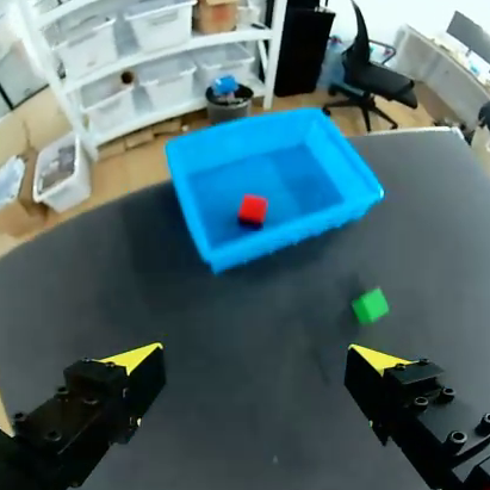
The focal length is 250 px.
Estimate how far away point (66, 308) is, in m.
0.26
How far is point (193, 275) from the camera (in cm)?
29.5
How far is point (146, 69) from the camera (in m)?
0.98
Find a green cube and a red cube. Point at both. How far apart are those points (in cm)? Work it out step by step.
Green cube: pixel (370, 306), depth: about 26.8 cm
Red cube: pixel (253, 208), depth: about 29.6 cm
Gap across the image: about 17.9 cm
Depth gap = 29.6 - 26.8 = 2.8 cm
Straight-line distance = sqrt(gap across the image^2 + depth gap^2) = sqrt(17.9^2 + 2.8^2) = 18.1 cm
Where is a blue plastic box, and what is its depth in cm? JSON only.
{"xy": [290, 157], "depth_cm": 36.5}
